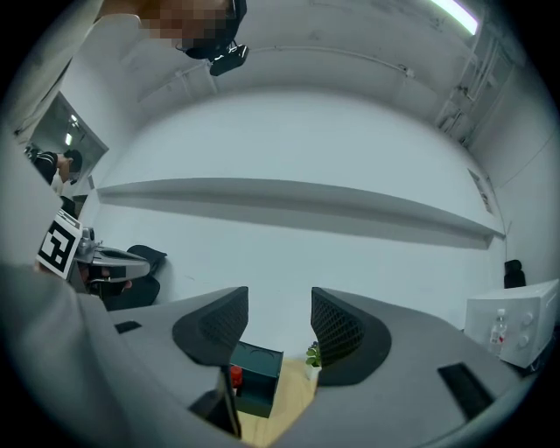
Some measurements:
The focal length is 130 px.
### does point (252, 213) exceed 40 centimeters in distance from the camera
Yep.

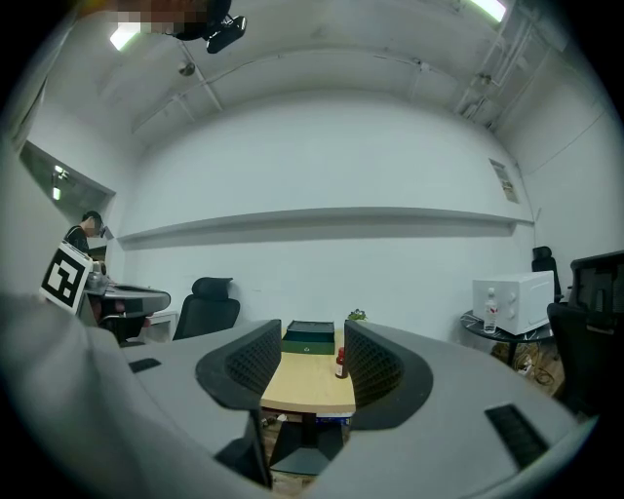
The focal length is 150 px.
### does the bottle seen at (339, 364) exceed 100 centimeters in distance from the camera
Nope.

